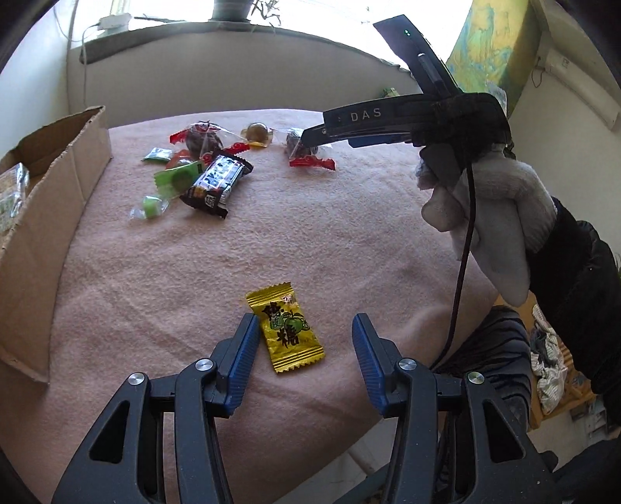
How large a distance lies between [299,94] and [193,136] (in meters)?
0.70

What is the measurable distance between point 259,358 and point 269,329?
16mm

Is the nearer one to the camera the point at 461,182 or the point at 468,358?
the point at 461,182

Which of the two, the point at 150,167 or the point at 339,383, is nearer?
the point at 339,383

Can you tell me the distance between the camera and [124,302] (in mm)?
105

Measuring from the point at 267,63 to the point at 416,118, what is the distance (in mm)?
726

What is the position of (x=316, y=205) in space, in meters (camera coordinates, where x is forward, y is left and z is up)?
(0.201, -0.009, 0.044)

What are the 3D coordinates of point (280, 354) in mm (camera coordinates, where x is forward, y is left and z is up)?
(111, 12, -48)

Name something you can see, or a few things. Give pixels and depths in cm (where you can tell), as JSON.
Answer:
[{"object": "cardboard box", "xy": [51, 217]}, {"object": "yellow candy", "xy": [285, 328], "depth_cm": 12.0}, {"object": "soft pink blanket", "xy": [330, 233], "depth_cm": 18.3}]

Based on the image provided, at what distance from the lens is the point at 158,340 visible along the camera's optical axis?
100mm

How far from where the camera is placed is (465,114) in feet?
0.32

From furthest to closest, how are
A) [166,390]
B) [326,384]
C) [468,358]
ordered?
[468,358] > [326,384] > [166,390]

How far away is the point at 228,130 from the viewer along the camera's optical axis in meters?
0.26

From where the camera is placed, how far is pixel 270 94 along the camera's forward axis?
667 millimetres

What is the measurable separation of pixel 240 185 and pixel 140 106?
62.7cm

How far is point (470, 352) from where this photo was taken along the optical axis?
22.9 centimetres

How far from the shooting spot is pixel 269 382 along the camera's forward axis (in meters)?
0.10

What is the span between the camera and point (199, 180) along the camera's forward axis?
16.0cm
